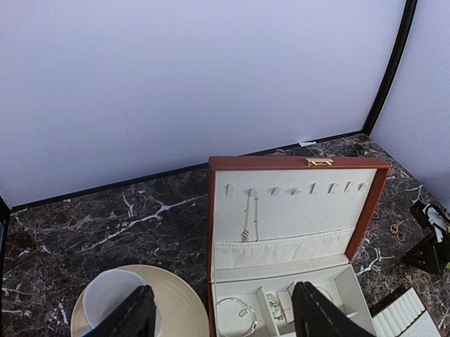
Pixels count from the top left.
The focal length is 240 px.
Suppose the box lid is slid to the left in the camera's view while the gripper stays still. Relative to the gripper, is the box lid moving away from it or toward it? toward it
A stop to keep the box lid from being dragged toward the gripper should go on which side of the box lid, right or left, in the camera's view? left
